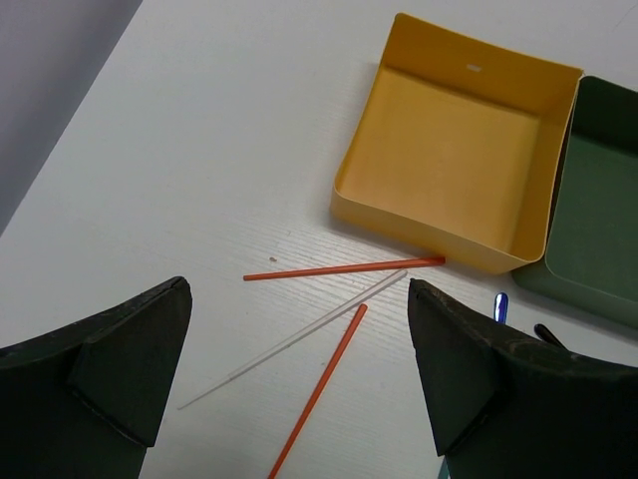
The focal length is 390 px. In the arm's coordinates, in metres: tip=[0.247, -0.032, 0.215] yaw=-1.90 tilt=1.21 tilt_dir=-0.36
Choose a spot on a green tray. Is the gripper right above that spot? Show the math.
Green tray: pixel (588, 268)
Spot straight below the gripper: (290, 337)
Offset right in the image: about 0.285 m
Offset up in the image: about 0.066 m
Image right, in the arm's axes = (cos(yaw), sin(yaw)) = (cos(-1.90), sin(-1.90)) = (-0.323, -0.946)
Image up, in the arm's axes = (-sin(yaw), cos(yaw)) = (0.946, -0.323)
Move = offset right * image right + offset up * image up = 0.285 * (-0.323, -0.946) + 0.066 * (0.946, -0.323) = (-0.030, -0.291) m
New position = tip + move = (0.247, -0.032) + (-0.030, -0.291) = (0.217, -0.323) m
Length of the move = sqrt((-0.030)^2 + (-0.291)^2) = 0.293 m
Lined up (within 0.02 m)? 0.293 >= 0.02, so no
